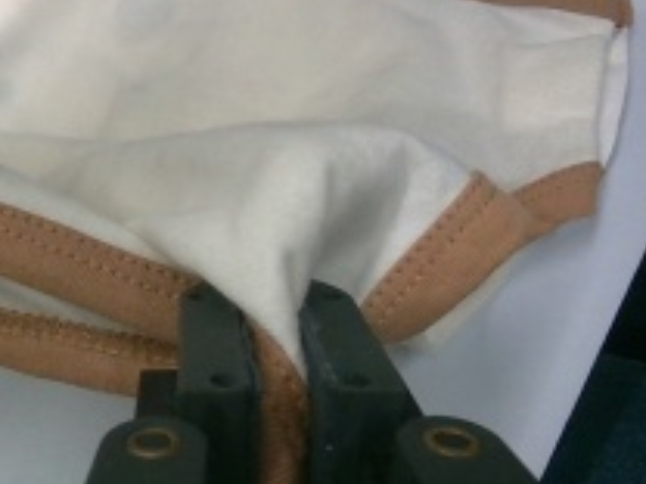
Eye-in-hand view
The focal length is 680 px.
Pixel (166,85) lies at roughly 7.9 in from the camera.
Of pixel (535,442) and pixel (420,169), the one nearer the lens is pixel (420,169).
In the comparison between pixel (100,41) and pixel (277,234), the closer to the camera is pixel (277,234).
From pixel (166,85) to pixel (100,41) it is 1.1 in.
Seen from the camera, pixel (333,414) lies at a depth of 3.0 in.
